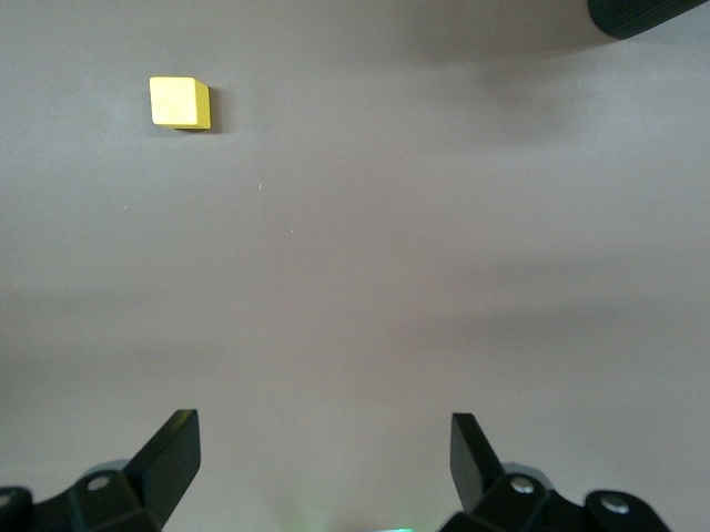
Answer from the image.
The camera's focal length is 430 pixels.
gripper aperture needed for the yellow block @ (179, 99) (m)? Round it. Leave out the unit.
0.06
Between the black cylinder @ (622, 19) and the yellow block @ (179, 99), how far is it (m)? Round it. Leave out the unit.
0.49
